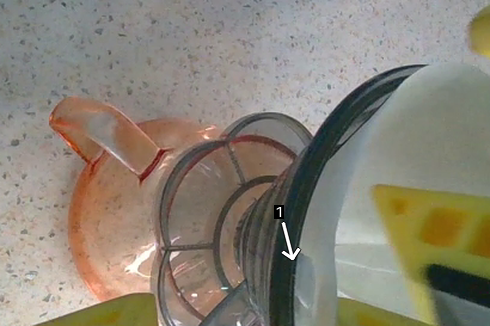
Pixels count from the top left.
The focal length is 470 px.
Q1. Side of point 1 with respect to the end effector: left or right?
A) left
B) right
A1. B)

